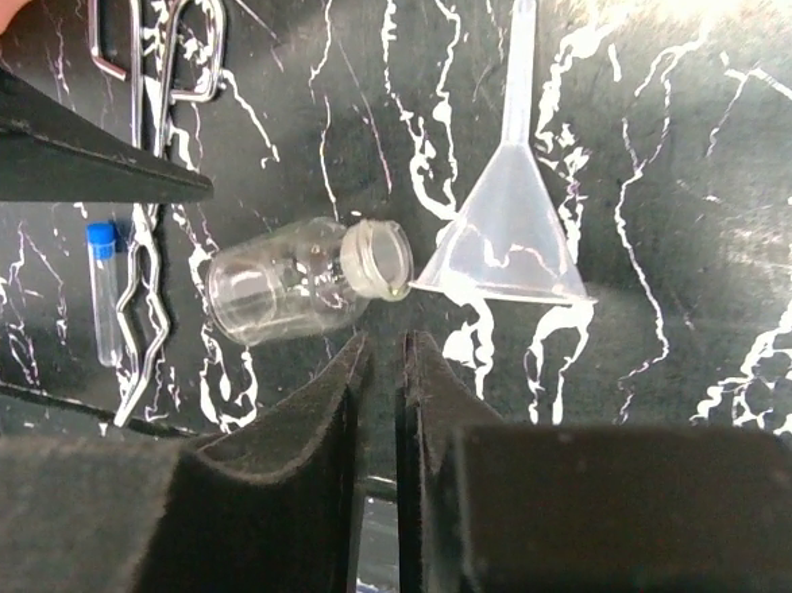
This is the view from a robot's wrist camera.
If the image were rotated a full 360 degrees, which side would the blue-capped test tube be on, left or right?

left

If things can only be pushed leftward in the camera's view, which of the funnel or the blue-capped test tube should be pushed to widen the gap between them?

the blue-capped test tube

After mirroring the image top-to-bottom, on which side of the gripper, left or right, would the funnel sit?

right

